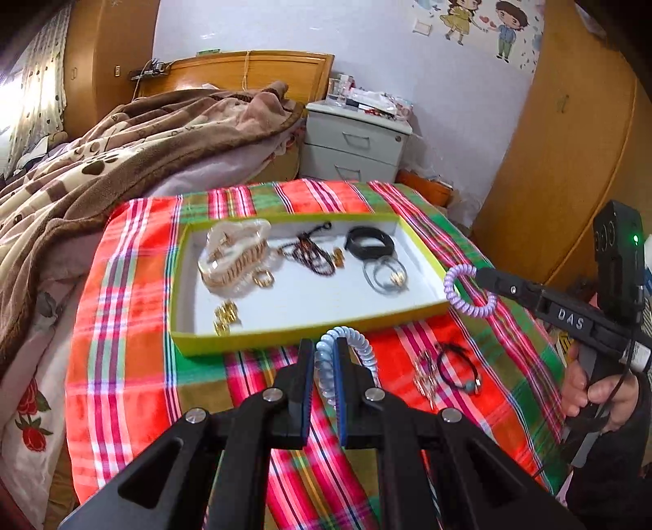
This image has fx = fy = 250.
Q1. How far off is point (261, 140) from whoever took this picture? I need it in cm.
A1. 61.7

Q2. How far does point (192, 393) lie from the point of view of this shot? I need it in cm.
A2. 16.1

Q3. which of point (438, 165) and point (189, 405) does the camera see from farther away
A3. point (438, 165)

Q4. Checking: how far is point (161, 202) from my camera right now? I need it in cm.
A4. 31.5

